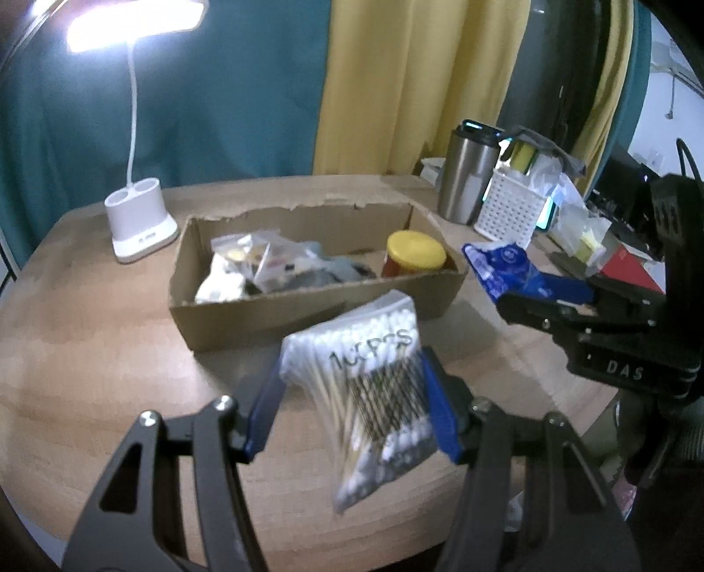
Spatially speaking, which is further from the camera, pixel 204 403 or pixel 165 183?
pixel 165 183

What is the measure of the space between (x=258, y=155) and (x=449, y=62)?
1.533 ft

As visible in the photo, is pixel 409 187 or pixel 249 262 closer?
pixel 249 262

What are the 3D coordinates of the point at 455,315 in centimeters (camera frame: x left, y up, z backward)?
(-11.5, -3.3, -27.8)

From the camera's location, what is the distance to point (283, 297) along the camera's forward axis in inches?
7.01

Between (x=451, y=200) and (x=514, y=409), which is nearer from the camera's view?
(x=514, y=409)

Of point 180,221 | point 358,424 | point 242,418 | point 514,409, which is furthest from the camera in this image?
point 180,221

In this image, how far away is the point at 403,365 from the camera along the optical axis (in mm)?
104

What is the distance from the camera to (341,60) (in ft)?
1.135

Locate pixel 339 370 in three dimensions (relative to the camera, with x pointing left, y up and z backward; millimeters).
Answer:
(4, -31, -96)

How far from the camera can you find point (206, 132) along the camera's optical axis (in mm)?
378

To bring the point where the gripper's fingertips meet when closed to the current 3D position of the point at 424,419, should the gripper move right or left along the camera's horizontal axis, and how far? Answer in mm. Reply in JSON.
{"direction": "right", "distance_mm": 30}

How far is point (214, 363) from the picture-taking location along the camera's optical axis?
0.201 m

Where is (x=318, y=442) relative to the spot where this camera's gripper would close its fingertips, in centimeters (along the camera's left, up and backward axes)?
(2.2, -7.8, -3.9)

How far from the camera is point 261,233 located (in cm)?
22.9

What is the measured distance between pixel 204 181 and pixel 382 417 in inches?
20.94

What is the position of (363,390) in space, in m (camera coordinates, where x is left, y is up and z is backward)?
(-0.005, -0.040, -0.096)

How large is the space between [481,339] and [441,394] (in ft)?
0.668

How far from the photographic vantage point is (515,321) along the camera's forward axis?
0.142 metres

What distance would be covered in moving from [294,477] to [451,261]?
0.767 ft

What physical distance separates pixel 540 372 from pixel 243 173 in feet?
1.881

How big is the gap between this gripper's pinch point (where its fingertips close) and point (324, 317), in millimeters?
83

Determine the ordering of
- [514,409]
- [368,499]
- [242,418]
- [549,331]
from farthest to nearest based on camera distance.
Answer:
[514,409] > [368,499] > [549,331] > [242,418]

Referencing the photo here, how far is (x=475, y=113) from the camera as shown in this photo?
18.98 inches

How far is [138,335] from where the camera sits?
201 mm

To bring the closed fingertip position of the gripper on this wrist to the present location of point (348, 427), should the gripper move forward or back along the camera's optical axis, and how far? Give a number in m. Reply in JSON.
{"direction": "back", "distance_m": 0.041}

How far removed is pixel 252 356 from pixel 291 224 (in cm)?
14.1
